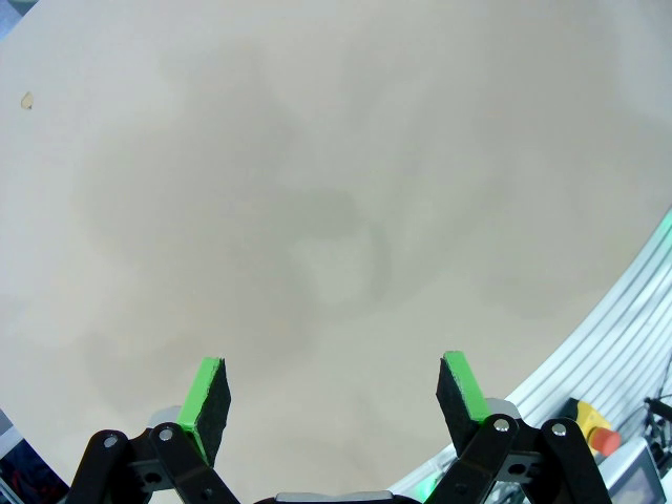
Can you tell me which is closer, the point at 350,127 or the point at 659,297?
the point at 350,127

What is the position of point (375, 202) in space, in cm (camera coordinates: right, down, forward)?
(3.0, -4.2, 28.3)

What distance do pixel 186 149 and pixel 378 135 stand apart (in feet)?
0.480

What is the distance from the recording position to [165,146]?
0.264 meters

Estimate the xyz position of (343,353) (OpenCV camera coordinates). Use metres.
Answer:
(0.007, 0.075, 0.294)

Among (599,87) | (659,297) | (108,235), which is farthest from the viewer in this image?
(659,297)

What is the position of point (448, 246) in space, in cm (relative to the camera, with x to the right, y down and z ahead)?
(9.0, -0.9, 29.2)

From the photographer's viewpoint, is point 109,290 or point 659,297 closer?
point 109,290

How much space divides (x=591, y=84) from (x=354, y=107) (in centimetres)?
24.7

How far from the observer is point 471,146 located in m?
0.285

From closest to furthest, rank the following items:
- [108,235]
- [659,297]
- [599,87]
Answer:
[108,235] < [599,87] < [659,297]

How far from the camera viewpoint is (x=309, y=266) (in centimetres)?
28.4

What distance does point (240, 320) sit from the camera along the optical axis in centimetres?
28.4

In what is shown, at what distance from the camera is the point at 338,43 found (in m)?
0.267

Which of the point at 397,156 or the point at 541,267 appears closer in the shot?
the point at 397,156

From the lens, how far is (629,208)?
30.5 cm

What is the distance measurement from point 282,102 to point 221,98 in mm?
48

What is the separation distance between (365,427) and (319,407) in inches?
1.77

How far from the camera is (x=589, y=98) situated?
0.950 feet

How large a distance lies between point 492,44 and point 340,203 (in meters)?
0.198

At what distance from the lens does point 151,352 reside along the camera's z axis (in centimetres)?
28.0

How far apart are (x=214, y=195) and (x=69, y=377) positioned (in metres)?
0.217

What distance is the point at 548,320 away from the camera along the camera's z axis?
308mm
